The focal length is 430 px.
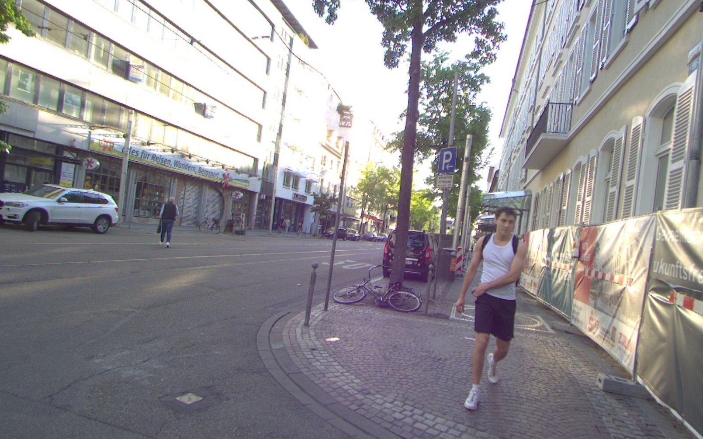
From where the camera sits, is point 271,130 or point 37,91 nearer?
point 37,91

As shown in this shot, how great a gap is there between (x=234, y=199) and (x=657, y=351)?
40.8 m

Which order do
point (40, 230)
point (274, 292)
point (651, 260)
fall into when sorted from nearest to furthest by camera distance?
point (651, 260), point (274, 292), point (40, 230)

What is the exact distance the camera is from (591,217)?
9.61 meters

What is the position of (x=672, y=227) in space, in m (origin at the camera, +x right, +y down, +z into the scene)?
(3.17, 0.08, 4.17)

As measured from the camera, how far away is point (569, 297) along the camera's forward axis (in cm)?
847

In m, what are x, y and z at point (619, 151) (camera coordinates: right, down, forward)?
(5.15, -1.26, 8.20)

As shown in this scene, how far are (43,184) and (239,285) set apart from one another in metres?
16.5

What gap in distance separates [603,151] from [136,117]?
2582 centimetres

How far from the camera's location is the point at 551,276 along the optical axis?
33.2 ft

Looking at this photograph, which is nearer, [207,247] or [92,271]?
[92,271]

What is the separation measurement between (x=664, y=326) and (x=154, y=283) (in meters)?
8.06

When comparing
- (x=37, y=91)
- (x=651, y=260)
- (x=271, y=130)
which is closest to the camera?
(x=651, y=260)

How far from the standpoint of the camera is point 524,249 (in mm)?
4067

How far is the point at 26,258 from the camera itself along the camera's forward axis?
932 centimetres

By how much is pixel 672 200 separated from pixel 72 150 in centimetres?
2618

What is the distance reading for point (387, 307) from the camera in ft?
28.8

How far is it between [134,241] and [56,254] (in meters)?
6.47

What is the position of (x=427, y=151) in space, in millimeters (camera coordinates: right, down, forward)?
(4604, -3950, 26105)

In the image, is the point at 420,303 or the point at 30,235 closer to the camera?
the point at 420,303

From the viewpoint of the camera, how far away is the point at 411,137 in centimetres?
928

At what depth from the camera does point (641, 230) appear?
5100mm

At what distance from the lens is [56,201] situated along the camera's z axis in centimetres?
1681
